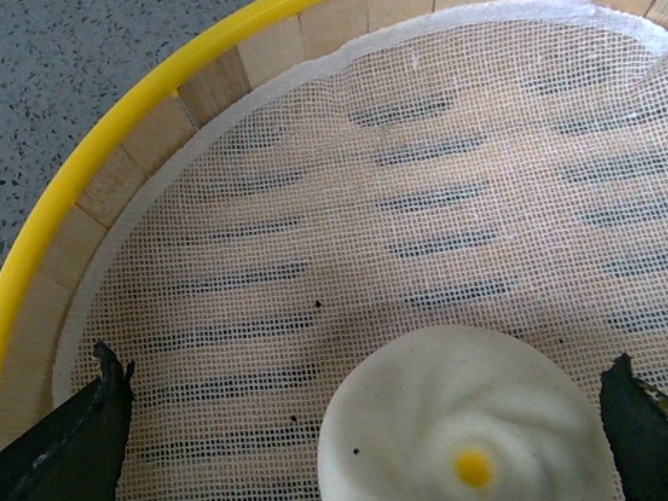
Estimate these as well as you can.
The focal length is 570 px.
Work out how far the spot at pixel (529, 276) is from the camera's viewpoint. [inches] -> About 5.6 in from the camera.
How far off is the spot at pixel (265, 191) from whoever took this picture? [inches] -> Looks like 5.9 in.
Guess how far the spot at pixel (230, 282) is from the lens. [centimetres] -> Somewhere near 14.4 cm.
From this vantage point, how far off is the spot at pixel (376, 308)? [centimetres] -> 14.2 cm.
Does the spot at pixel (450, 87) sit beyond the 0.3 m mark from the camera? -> Nope.
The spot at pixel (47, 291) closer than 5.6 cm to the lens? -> Nope.
